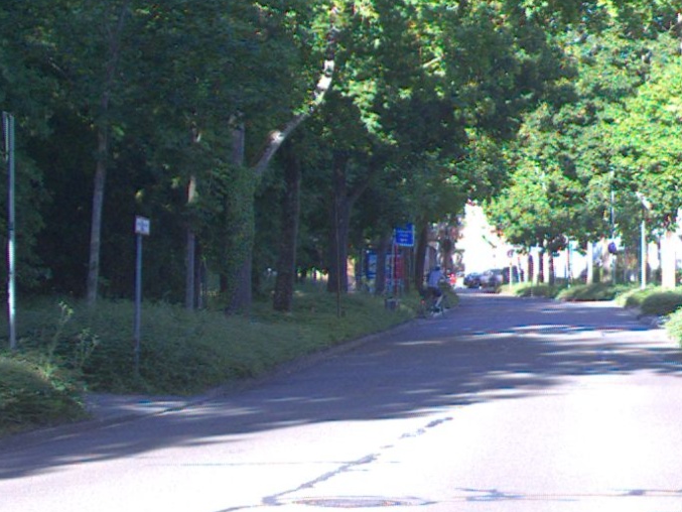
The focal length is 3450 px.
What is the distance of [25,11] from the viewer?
47.6 metres

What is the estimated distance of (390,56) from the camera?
6865 cm

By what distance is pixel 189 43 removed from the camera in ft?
157

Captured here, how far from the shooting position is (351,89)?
6855cm

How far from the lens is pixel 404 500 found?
2242 cm

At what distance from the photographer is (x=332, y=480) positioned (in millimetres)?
24690
